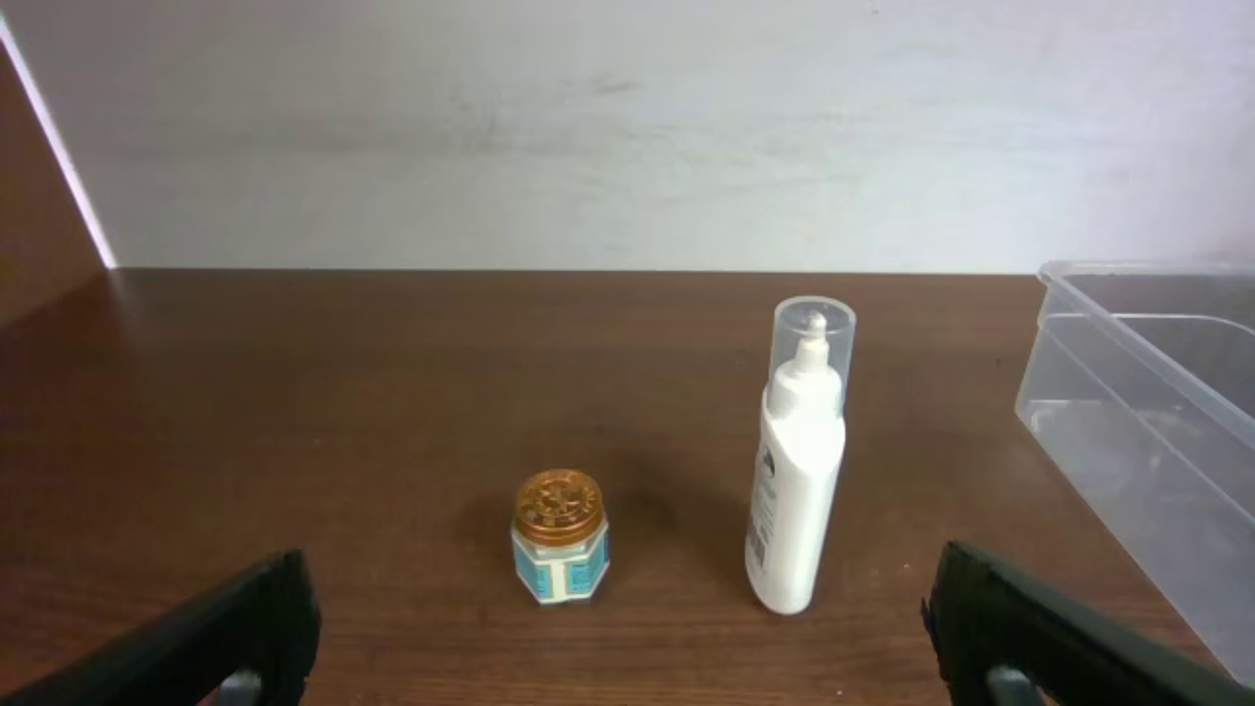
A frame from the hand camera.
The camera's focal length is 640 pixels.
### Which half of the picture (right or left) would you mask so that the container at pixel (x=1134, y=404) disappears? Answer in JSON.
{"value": "right"}

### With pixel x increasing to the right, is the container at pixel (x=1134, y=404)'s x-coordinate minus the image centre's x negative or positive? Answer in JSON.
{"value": "positive"}

